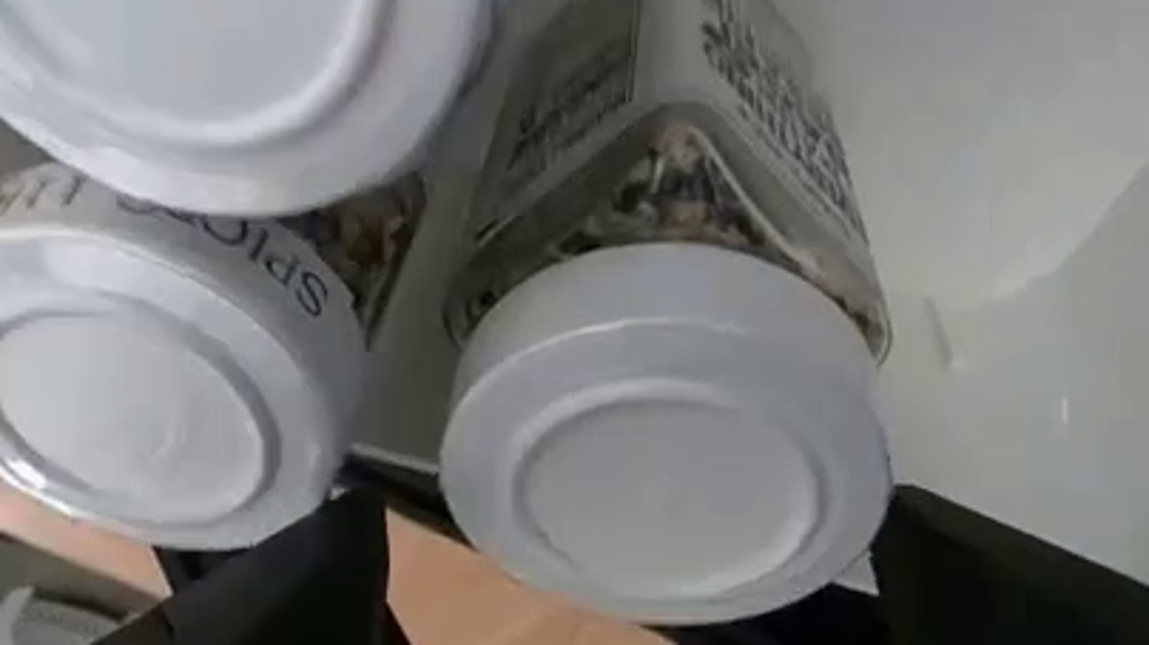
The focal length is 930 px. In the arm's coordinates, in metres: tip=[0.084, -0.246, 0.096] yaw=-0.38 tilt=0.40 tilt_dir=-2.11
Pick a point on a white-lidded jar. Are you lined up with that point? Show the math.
White-lidded jar: pixel (669, 421)
Spot straight below the gripper: (619, 534)
Error right in the picture ≈ 0.002 m
Error up in the picture ≈ 0.027 m
Picture right, in the arm's axes = (cos(yaw), sin(yaw)) = (cos(-0.38), sin(-0.38)) = (0.929, -0.371)
Picture up, in the arm's axes = (-sin(yaw), cos(yaw)) = (0.371, 0.929)
Move = error right × picture right + error up × picture up = 0.002 × (0.929, -0.371) + 0.027 × (0.371, 0.929) = (0.012, 0.024) m
Goal = tip + move = (0.084, -0.246) + (0.012, 0.024) = (0.096, -0.222) m
Length of the move = √(0.012² + 0.024²) = 0.027 m
Lined up (within 0.02 m)? 0.027 ≥ 0.02, so no
